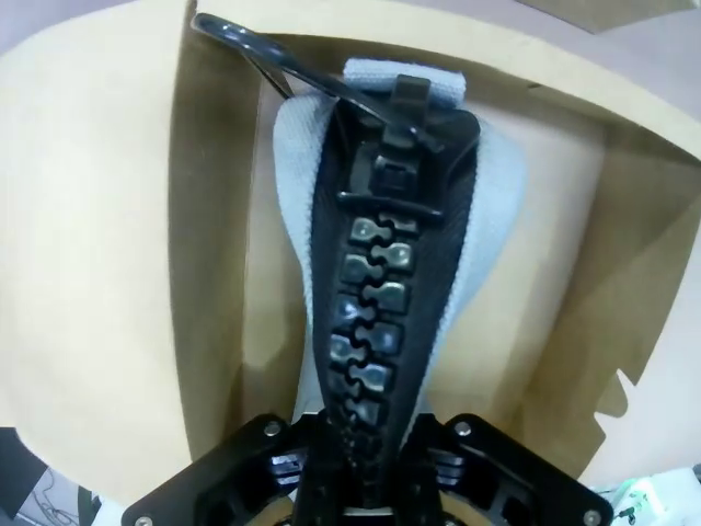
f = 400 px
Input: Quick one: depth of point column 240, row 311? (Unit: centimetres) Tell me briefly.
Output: Depth: 20.3 centimetres.
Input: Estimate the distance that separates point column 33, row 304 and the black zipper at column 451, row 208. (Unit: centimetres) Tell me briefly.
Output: Roughly 18.0 centimetres.
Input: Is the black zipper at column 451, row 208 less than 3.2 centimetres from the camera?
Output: No.
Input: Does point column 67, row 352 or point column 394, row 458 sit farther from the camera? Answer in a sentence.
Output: Point column 67, row 352, it's more distant.
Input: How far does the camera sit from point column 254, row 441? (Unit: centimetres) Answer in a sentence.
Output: It's 9.8 centimetres away.
